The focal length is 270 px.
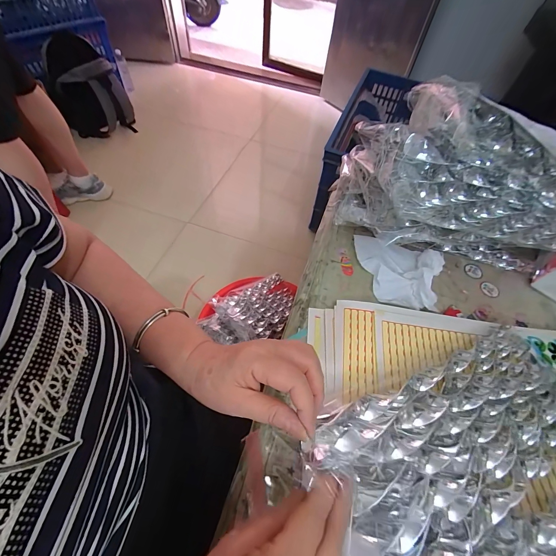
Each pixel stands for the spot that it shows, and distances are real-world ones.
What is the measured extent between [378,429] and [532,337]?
0.267 m

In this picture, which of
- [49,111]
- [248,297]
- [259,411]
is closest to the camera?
[259,411]

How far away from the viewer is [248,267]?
1.245m

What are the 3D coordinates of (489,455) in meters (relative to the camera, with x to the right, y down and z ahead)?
(0.194, 0.163, 0.250)

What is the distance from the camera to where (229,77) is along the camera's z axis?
2390mm

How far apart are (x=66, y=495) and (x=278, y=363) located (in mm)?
143

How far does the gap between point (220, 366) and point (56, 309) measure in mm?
118

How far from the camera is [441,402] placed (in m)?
0.275

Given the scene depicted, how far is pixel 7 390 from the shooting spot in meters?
0.141

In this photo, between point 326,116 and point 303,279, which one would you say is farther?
point 326,116

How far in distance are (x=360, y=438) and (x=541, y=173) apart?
1.264 ft

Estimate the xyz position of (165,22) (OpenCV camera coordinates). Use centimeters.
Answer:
(-79.7, -181.2, 193.5)

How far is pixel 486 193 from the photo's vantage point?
0.366 m

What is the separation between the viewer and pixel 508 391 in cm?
28.5

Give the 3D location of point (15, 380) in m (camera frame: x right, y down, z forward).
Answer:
(-0.138, 0.054, 0.144)

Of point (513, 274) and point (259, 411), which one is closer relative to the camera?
point (259, 411)

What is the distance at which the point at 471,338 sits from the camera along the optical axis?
1.139ft

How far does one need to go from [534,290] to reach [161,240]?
129.1 centimetres

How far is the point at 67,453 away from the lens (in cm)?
15.4

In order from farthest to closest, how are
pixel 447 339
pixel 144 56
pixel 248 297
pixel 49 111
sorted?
pixel 144 56
pixel 49 111
pixel 248 297
pixel 447 339

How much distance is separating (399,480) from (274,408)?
12.6 centimetres

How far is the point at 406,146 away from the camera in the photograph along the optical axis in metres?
0.337

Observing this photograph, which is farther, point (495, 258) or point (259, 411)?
point (495, 258)
